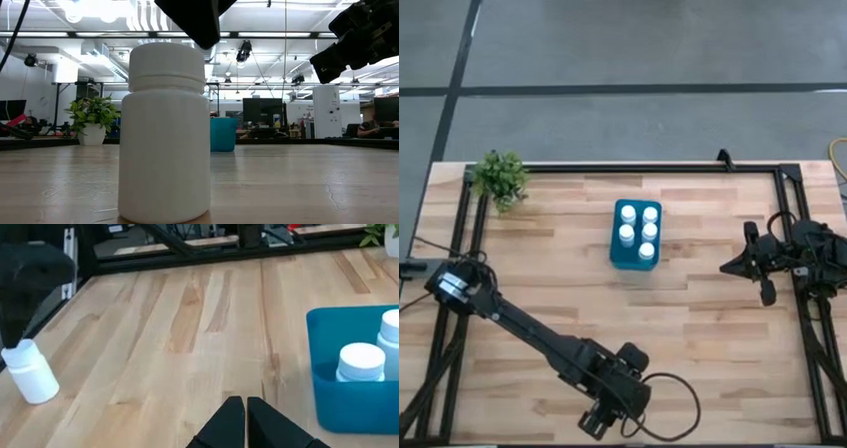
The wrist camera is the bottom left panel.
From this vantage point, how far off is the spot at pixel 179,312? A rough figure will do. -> Roughly 56 cm
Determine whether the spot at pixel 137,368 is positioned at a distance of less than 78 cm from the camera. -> Yes
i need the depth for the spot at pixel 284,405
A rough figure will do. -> Roughly 34 cm
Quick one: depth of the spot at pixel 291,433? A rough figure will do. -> Roughly 7 cm
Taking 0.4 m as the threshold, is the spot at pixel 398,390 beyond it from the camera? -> No
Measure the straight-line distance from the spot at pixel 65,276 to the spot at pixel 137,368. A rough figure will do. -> Roughly 16 cm
